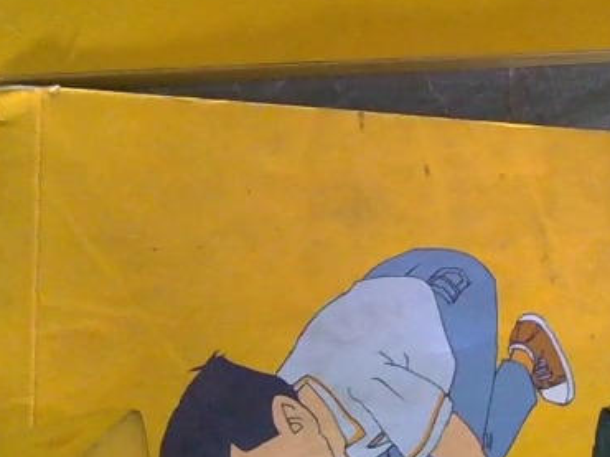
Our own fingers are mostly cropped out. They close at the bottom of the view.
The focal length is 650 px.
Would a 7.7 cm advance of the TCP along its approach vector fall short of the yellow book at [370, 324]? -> no
